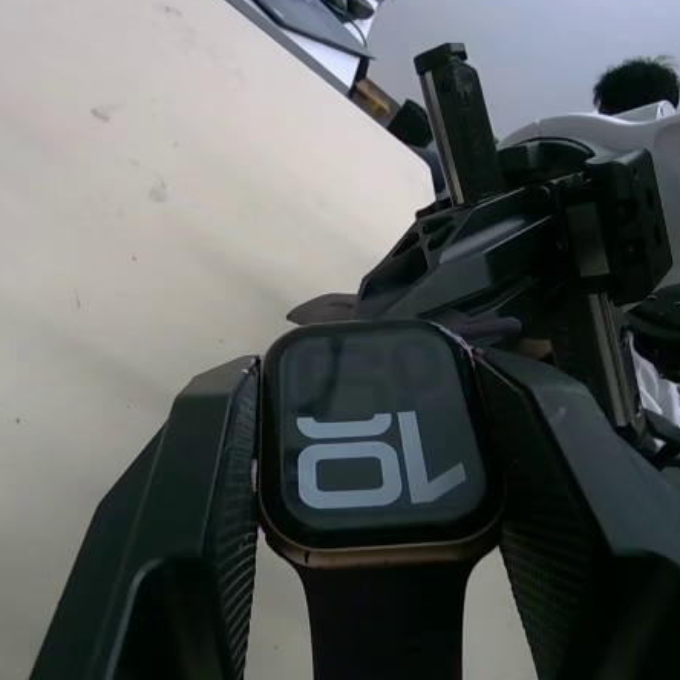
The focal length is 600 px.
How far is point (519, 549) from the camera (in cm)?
7.9
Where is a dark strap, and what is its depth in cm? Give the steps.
Pixel: (382, 622)
Edges: (310, 621), (461, 621)
Size in the image = 461 - 310 = 151 px
Actual size ≈ 2.2 cm
Depth = focal length * actual size / size in the image = 600 * 2.2 / 151 = 8.7 cm
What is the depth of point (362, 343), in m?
0.099
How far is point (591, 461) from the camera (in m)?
0.065
